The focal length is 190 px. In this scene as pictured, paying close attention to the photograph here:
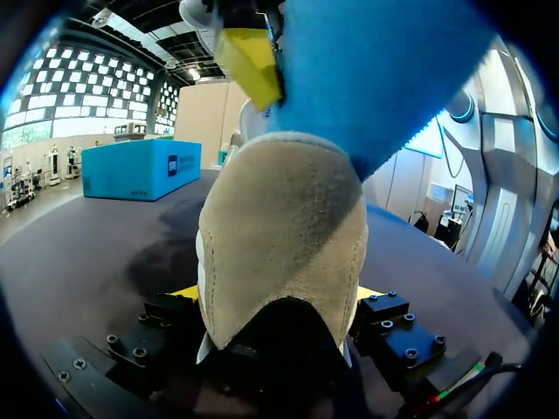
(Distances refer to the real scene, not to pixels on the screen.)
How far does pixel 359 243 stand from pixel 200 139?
2.718 metres

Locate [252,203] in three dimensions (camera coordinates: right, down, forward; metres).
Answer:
(-0.009, -0.003, 0.064)

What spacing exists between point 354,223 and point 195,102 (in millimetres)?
2873

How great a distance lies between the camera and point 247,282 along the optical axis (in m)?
0.064

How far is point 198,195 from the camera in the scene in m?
0.435

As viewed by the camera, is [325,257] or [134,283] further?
[134,283]

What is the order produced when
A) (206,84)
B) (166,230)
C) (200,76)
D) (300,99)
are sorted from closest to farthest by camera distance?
(300,99) → (166,230) → (206,84) → (200,76)

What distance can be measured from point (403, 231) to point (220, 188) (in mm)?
413

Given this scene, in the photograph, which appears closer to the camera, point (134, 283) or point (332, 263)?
point (332, 263)

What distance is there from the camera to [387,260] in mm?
225

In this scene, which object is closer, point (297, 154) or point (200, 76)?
point (297, 154)

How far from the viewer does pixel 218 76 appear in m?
4.748

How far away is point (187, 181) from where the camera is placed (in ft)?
1.799

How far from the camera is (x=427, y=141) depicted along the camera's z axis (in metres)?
1.314

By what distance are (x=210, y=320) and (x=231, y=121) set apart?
256.5 centimetres

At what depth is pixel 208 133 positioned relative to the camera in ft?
7.445

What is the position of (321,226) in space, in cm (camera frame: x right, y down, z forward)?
(1.6, 0.5, 6.5)

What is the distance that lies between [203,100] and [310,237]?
9.251 ft

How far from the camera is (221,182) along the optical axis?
0.067m

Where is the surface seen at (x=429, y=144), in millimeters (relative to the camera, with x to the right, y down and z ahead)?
(1544, -708, 1310)

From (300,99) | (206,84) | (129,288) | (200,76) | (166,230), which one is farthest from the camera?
(200,76)

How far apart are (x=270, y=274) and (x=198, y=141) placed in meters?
2.721

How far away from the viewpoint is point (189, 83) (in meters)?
4.727
